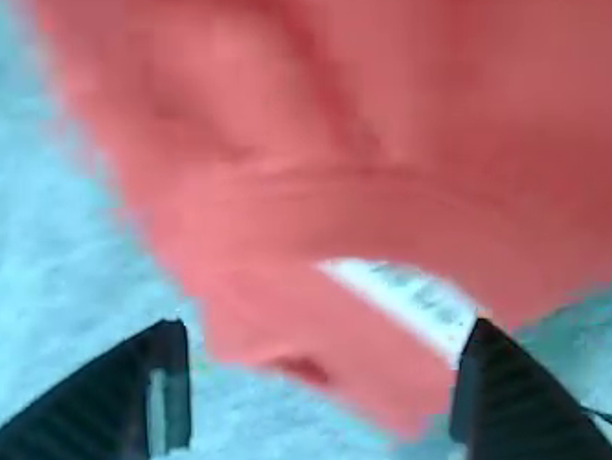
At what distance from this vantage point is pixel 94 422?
106 mm

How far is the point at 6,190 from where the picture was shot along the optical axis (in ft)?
0.51

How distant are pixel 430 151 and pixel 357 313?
0.04 m

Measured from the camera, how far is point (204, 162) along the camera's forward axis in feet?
0.54

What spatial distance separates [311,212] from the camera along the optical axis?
0.17 m

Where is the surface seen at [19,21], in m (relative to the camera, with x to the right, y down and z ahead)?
(-0.048, -0.035, 0.137)

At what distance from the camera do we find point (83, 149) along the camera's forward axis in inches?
6.18

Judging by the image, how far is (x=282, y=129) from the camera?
160 mm

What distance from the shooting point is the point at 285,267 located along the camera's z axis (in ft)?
0.56

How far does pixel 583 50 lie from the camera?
0.17m

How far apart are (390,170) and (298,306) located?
3.4 cm

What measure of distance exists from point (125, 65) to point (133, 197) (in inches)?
1.20

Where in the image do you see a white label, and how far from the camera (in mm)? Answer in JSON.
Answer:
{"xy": [408, 299], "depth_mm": 173}

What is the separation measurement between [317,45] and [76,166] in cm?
5.2

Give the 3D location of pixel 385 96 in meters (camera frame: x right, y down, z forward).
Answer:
(0.015, -0.026, 0.164)
